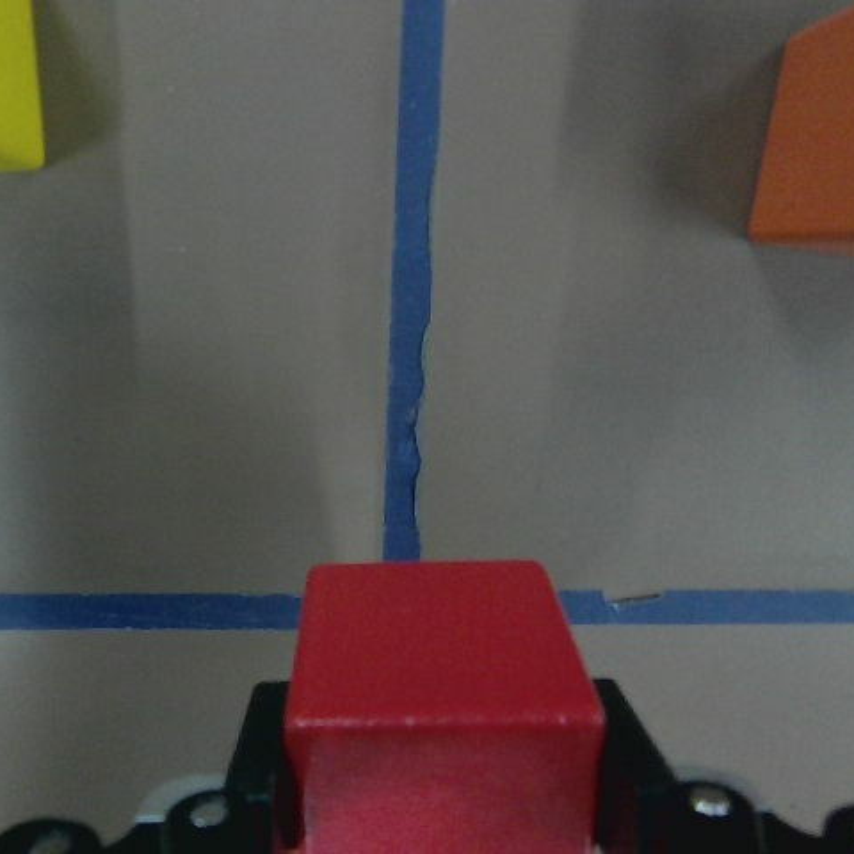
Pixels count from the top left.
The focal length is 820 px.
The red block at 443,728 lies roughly 0.033 m from the fingertips.
